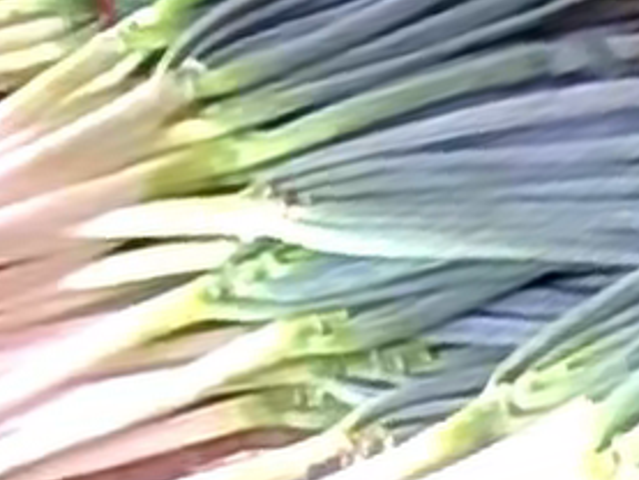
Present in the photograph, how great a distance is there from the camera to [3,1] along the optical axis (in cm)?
134.9

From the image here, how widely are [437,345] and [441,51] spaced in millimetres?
221

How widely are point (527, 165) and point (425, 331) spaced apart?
136 mm

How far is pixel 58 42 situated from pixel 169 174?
0.907 ft

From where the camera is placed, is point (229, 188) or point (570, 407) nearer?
point (570, 407)

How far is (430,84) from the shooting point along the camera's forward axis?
47.95 inches

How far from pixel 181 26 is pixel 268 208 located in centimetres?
18.0

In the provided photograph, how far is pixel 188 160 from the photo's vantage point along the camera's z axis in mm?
1167

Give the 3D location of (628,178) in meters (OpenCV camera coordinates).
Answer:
(0.208, -0.042, 1.190)

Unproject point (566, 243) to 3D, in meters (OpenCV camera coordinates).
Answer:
(0.162, 0.002, 1.159)

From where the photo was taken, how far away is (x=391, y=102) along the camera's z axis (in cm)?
120.8

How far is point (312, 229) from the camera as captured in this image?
3.705 ft

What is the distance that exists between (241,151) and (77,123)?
11.8 cm

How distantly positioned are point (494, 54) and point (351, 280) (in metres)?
0.232

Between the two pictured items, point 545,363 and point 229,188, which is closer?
point 545,363

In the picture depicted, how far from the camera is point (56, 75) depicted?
1.233 meters

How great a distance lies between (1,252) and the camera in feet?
3.700

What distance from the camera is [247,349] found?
1118 millimetres

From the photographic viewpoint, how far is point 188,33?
1.224 meters

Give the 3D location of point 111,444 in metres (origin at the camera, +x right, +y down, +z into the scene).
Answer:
(-0.135, 0.134, 1.102)
